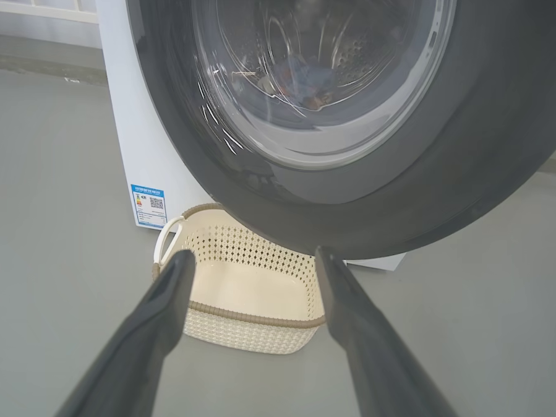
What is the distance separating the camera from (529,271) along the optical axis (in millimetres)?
766

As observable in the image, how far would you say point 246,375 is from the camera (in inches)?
18.35

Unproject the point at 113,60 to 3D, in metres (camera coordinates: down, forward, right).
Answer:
(-0.216, 0.423, -0.241)

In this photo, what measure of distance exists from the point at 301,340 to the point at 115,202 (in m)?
0.537

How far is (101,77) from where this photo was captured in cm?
110.6

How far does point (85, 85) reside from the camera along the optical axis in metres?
1.152

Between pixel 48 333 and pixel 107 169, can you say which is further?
pixel 107 169

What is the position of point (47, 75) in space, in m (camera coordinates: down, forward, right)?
(-0.521, 1.112, -0.905)

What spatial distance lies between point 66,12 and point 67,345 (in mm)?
1210

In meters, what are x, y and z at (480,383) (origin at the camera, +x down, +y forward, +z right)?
(0.295, 0.520, 0.341)

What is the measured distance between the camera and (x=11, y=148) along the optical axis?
78.6cm

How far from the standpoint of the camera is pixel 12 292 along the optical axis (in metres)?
0.494

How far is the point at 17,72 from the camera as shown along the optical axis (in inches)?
43.13

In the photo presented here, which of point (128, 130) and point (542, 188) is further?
point (542, 188)

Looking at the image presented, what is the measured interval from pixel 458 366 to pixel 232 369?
1.275ft

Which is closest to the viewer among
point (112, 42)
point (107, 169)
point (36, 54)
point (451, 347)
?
point (112, 42)

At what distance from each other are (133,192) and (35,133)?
22.53 inches

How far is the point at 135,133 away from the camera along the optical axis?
49.3 centimetres

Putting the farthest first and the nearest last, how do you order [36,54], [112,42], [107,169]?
1. [36,54]
2. [107,169]
3. [112,42]

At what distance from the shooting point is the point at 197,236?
22.42 inches

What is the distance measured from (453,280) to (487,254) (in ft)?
0.561

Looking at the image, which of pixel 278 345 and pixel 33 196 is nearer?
pixel 278 345
